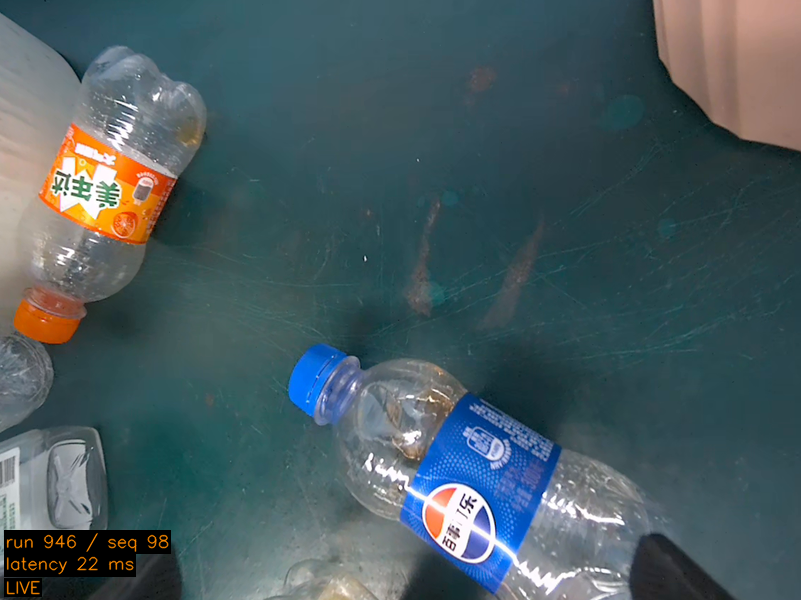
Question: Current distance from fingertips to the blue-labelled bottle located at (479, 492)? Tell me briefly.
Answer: roughly 81 millimeters

